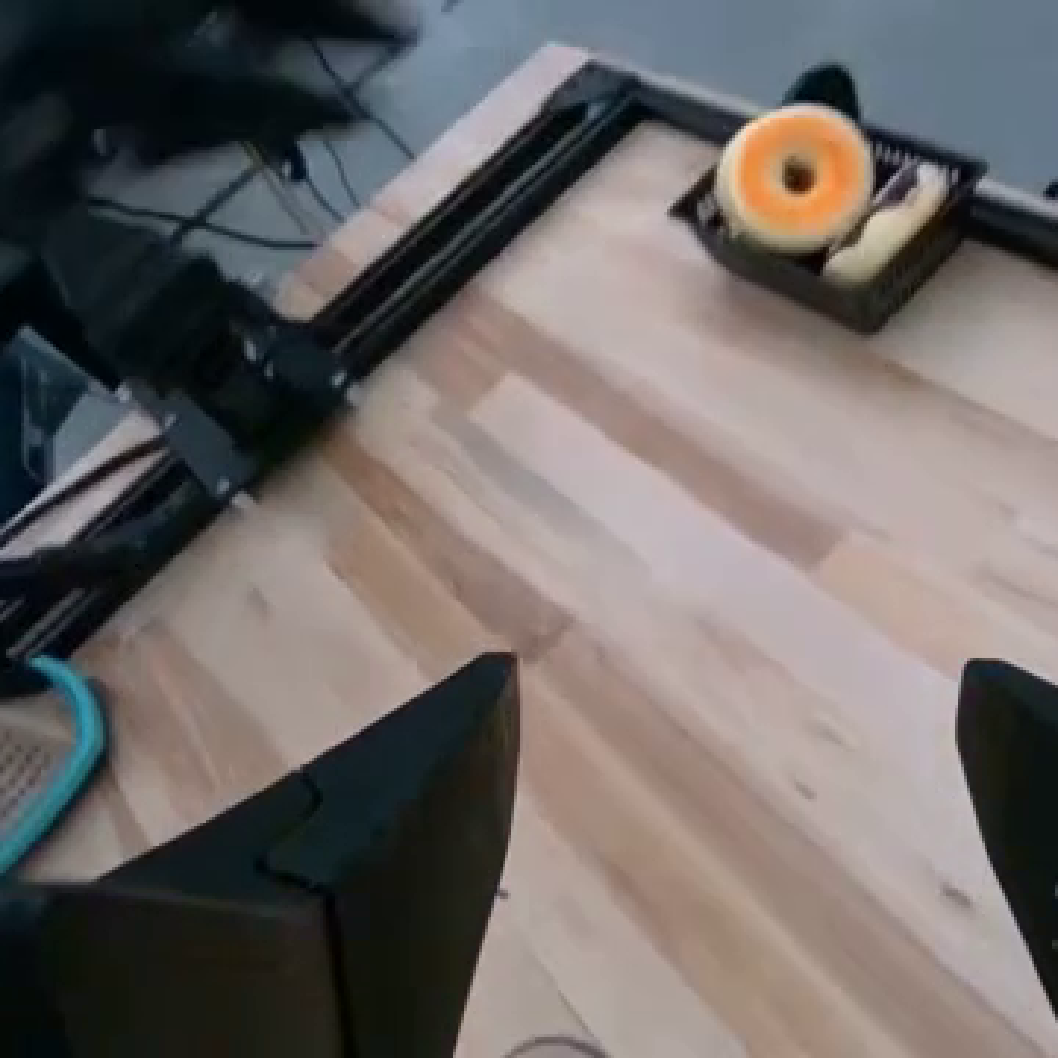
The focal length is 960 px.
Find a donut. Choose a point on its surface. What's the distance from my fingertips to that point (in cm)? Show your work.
Where the fingertips would meet: at (747, 697), depth: about 10.9 cm
Donut: at (800, 163), depth: about 54.0 cm
Ahead = object depth - fingertip depth = 54.0 - 10.9 = 43.1 cm
Right of the fingertips: about 7.2 cm
Down from the fingertips: about -22.8 cm
Distance = sqrt(ahead^2 + right^2 + down^2) = sqrt(43.1^2 + 7.2^2 + (-22.8)^2) = 49.3 cm
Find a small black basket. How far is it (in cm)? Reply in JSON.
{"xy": [859, 307], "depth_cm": 54.2}
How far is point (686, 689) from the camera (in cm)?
47.9
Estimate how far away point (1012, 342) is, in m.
0.520
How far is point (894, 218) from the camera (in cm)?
51.2
